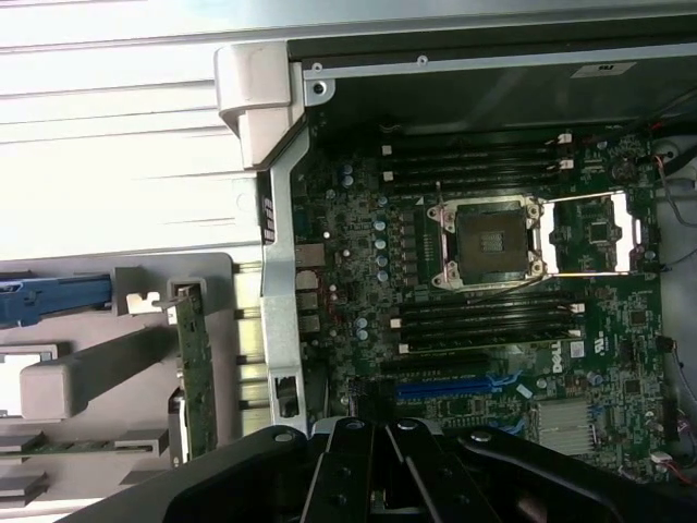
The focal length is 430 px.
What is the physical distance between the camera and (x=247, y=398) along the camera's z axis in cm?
37.4

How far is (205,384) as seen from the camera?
12.92 inches

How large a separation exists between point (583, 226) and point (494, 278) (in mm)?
86

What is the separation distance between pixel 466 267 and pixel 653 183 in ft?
0.568

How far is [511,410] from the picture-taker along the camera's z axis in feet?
1.171

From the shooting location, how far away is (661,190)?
0.354 metres

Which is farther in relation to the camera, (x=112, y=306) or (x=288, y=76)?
(x=112, y=306)

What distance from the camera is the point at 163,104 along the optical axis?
14.33 inches

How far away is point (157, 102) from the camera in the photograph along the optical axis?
14.33 inches

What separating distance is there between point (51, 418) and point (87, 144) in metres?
0.242

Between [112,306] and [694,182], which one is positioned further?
[694,182]

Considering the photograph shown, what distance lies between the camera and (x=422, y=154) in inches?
13.59

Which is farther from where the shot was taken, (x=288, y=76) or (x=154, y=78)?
(x=154, y=78)

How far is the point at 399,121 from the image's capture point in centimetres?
31.3

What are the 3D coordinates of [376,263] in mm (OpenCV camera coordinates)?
(24, -3, 350)

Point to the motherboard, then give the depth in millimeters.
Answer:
(489, 283), 352 millimeters

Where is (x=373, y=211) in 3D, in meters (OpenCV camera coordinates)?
(0.021, -0.045, 0.349)

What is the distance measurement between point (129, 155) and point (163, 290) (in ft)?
0.394
